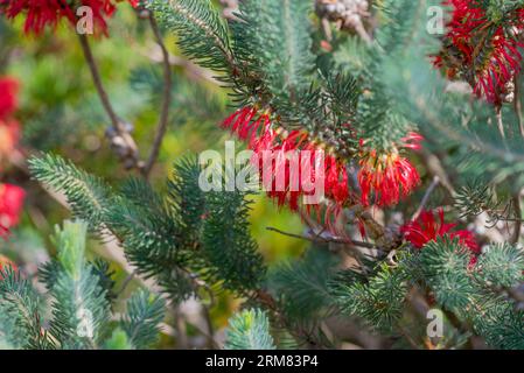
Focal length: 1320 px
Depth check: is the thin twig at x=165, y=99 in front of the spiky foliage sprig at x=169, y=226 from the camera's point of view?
no
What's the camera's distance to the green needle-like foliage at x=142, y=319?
759 millimeters
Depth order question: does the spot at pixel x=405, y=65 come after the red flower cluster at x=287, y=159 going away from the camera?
no
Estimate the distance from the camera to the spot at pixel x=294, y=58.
737 millimeters
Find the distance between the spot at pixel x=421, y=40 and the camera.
701 millimeters
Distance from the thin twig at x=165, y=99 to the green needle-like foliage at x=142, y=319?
348 millimeters
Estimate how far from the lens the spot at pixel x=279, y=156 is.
792 millimeters
